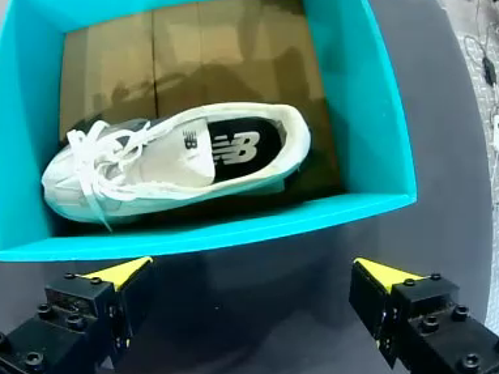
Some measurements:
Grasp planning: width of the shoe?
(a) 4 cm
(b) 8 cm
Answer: (b) 8 cm
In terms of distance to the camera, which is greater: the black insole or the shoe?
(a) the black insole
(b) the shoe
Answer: (a) the black insole
